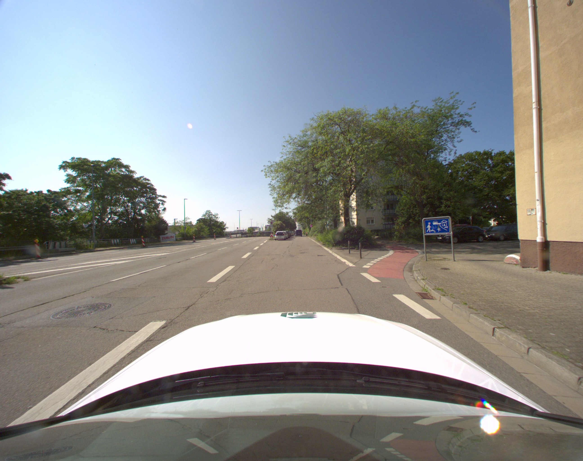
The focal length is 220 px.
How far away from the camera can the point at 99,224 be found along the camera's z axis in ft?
127

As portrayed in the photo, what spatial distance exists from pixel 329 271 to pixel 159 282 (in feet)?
17.8

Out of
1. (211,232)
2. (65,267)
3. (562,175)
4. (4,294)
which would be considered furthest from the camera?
(211,232)

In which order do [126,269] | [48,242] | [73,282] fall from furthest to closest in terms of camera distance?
1. [48,242]
2. [126,269]
3. [73,282]

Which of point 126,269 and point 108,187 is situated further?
point 108,187

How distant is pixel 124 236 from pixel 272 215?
144ft

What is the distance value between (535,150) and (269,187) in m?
18.3

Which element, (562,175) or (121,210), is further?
(121,210)

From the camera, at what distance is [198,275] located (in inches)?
294

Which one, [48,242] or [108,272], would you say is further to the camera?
[48,242]

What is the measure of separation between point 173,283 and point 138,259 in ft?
26.3

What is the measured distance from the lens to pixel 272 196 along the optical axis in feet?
72.5

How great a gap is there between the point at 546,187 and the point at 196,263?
12.6m

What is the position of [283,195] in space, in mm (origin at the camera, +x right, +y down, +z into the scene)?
(-1228, -3520, 22870)

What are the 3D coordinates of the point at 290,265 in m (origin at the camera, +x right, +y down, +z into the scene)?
(-0.22, 1.55, 9.54)

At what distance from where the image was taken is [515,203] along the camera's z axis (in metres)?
6.86

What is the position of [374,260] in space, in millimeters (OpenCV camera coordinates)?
(3749, 1483, 10393)

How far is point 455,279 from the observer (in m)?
5.83

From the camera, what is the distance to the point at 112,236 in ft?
116

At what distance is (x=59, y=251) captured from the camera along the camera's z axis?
70.7 ft

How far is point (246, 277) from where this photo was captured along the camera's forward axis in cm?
690

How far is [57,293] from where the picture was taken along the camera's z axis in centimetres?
534

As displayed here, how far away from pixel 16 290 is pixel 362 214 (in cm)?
4191
